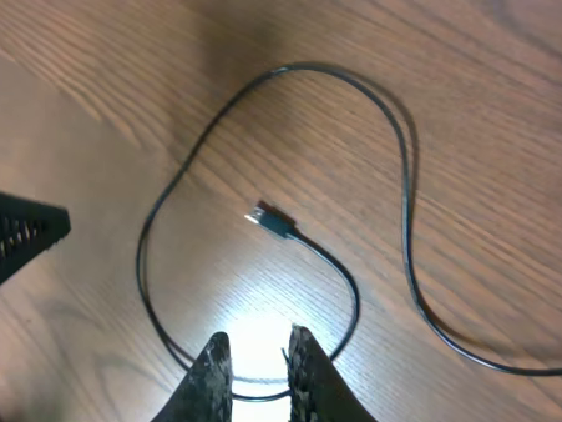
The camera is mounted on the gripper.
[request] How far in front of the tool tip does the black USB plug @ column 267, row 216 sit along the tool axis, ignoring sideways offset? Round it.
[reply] Approx. 0.25 m.
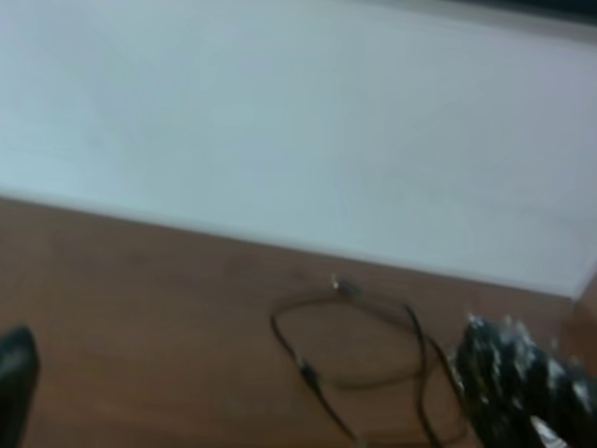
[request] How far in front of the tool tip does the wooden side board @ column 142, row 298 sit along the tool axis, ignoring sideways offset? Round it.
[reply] Approx. 0.34 m.
